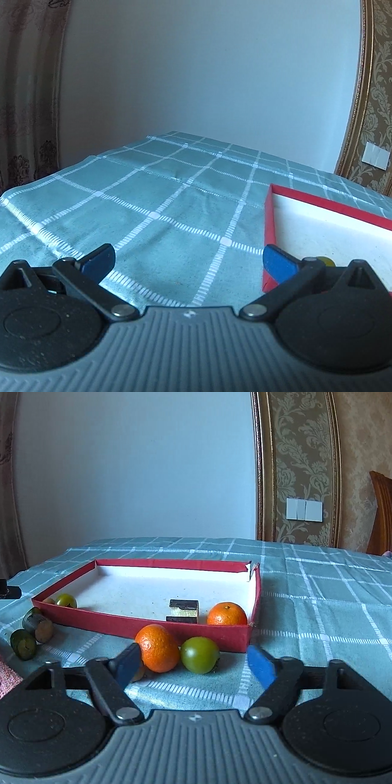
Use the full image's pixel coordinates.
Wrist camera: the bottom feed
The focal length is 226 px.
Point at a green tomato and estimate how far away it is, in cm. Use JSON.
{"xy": [66, 600], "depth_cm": 28.2}
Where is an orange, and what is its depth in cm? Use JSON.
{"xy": [227, 614], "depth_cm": 23.2}
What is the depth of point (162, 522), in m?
0.938
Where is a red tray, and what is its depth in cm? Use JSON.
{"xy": [121, 626], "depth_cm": 24.2}
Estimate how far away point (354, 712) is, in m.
0.047
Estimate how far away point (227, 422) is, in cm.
72.7
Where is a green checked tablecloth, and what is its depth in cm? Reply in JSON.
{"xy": [332, 609], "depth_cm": 28.8}
